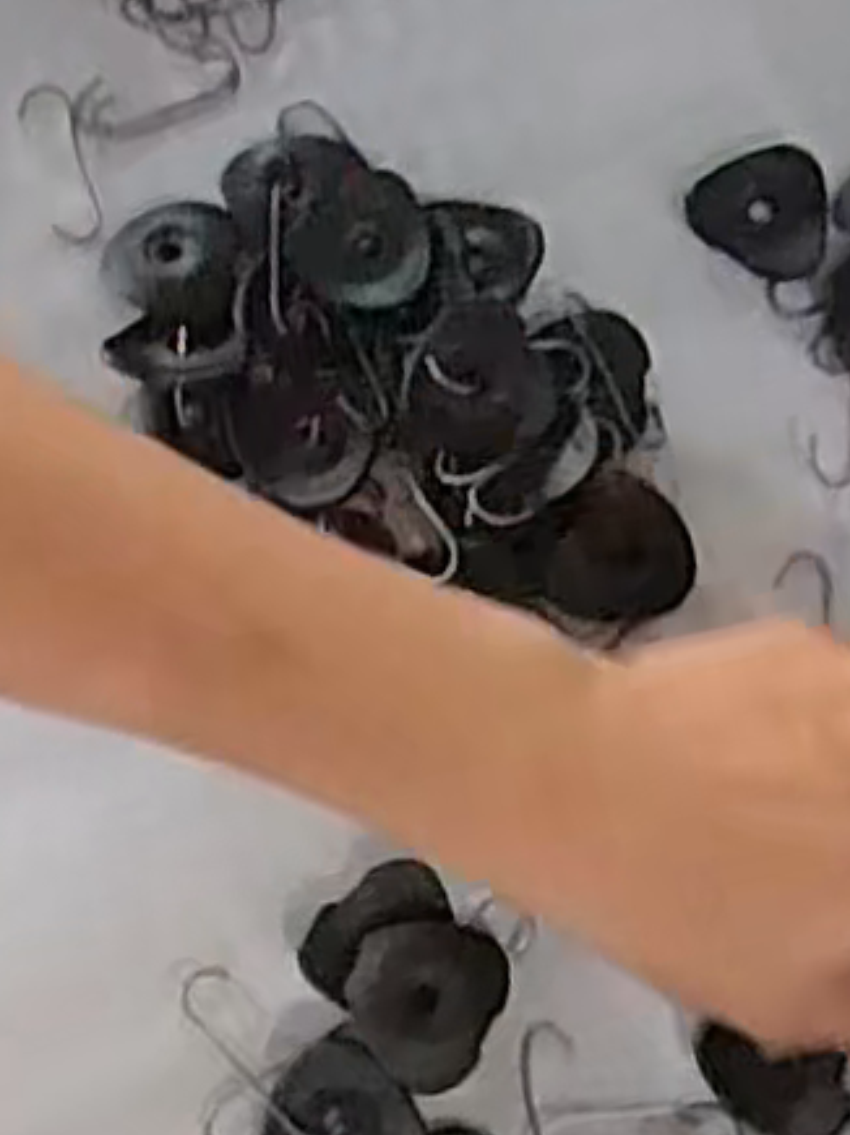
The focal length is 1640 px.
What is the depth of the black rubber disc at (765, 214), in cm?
41.4
